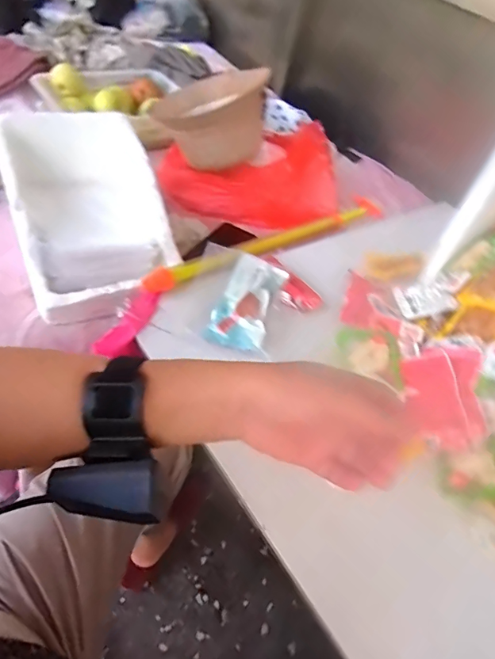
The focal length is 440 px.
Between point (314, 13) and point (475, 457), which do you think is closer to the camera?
point (475, 457)

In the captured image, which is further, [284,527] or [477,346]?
[477,346]

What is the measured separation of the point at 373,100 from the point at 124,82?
2.500 ft

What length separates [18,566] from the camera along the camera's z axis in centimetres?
41.6

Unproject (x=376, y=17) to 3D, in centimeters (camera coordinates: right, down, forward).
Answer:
(36.2, -87.9, 123.9)

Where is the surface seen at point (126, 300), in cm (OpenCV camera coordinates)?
(-17.5, -4.2, 63.9)

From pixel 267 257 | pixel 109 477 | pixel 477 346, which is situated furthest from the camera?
pixel 267 257

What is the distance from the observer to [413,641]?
418mm

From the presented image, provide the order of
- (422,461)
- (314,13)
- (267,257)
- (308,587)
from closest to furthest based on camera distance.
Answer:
(308,587), (422,461), (267,257), (314,13)

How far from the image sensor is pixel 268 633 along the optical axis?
0.793m

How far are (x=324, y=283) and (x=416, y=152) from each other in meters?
0.915

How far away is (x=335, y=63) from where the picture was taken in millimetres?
1311

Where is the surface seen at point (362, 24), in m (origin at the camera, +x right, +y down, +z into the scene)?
(0.327, -0.864, 1.250)

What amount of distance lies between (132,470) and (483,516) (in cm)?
42.2

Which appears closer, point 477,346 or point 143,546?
point 477,346

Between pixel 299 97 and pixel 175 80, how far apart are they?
413 millimetres

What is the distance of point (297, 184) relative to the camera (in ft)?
2.758

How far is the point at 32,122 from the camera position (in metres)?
0.735

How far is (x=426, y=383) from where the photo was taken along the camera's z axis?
1.940 ft

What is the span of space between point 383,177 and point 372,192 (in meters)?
0.081

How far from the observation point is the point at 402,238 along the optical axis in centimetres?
89.8

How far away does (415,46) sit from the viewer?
1.280m

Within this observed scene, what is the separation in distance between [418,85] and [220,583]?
4.711 ft
